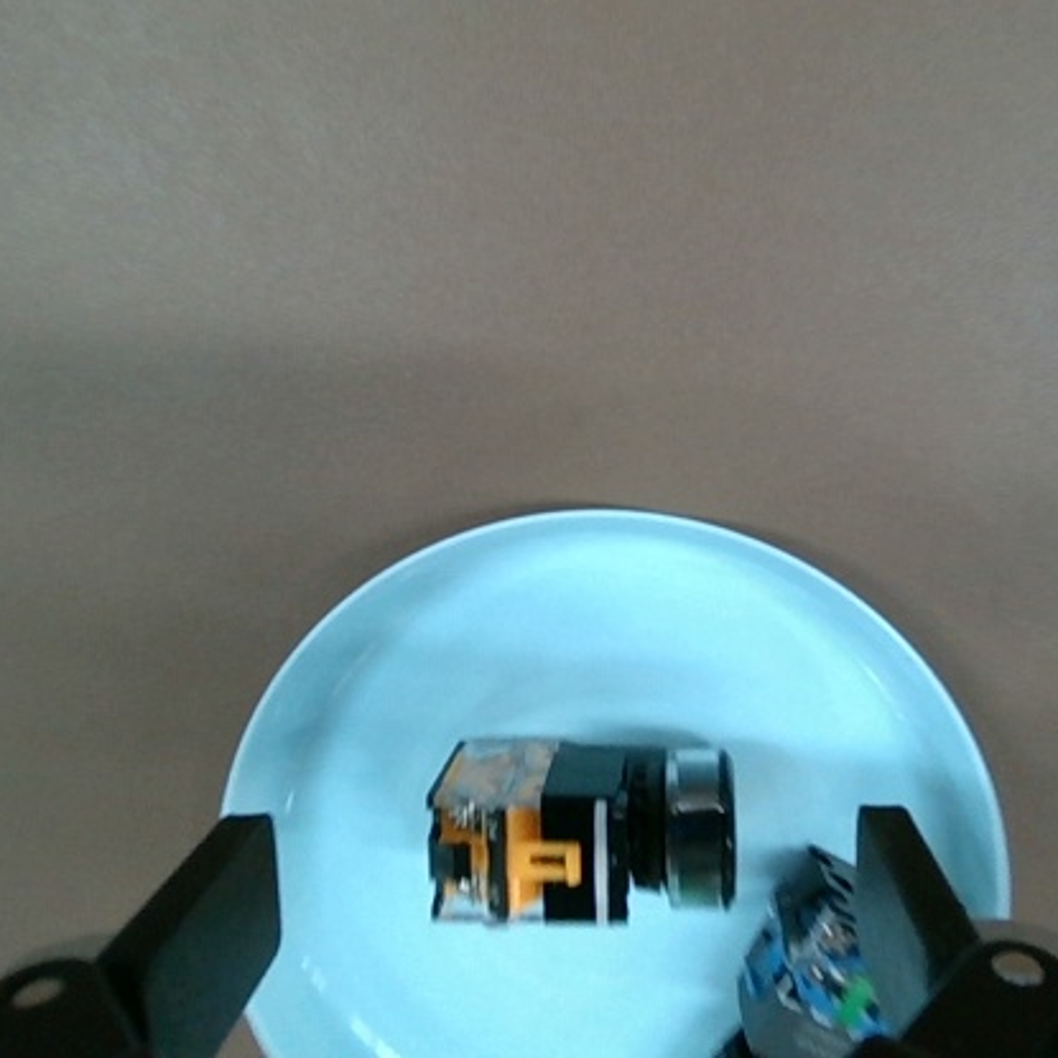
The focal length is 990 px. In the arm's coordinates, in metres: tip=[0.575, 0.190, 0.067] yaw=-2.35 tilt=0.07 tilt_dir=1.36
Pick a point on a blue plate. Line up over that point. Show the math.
Blue plate: pixel (595, 625)
Going straight down, the gripper lands at: (611, 676)
Offset right in the picture ≈ -0.003 m
Offset up in the picture ≈ 0.012 m
Picture right, in the arm's axes = (cos(yaw), sin(yaw)) = (cos(-2.35), sin(-2.35)) = (-0.703, -0.711)
Picture up, in the arm's axes = (-sin(yaw), cos(yaw)) = (0.711, -0.703)
Move = offset right × picture right + offset up × picture up = -0.003 × (-0.703, -0.711) + 0.012 × (0.711, -0.703) = (0.011, -0.006) m
Goal = tip + move = (0.575, 0.190) + (0.011, -0.006) = (0.586, 0.184) m
Distance to move = √(0.011² + (-0.006)²) = 0.013 m
Lined up before the move (within 0.02 m)? 0.013 < 0.02, so yes
